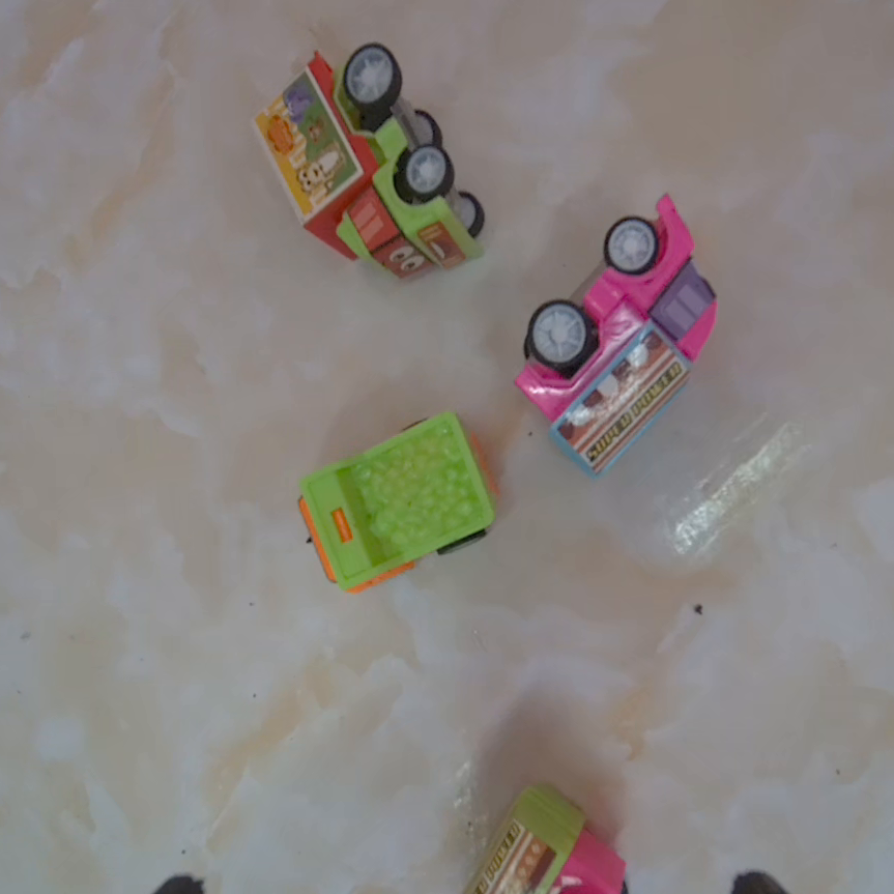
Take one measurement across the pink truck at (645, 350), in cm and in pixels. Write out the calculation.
True span ≈ 2.8 cm
Edges: (579, 290), (682, 384)
Span in pixels = √((682 − 579)² + (384 − 290)²) = 139 px
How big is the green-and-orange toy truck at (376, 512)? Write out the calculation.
True span ≈ 4.1 cm
Edges: (311, 542), (483, 465)
Span in pixels = √((483 − 311)² + (542 − 465)²) = 188 px
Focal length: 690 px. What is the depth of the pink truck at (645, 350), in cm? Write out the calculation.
Depth = focal length × true span / span in pixels = 690 × 2.8 / 139 = 13.9 cm
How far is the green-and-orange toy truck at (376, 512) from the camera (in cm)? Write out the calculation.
Depth = focal length × true span / span in pixels = 690 × 4.1 / 188 = 15.0 cm
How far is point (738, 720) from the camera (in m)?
0.163
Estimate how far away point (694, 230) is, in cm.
16.6
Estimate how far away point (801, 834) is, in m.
0.159
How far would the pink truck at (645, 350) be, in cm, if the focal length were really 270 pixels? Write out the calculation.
Depth = focal length × true span / span in pixels = 270 × 2.8 / 139 = 5.4 cm
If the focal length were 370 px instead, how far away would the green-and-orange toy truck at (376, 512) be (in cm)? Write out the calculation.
Depth = focal length × true span / span in pixels = 370 × 4.1 / 188 = 8.1 cm
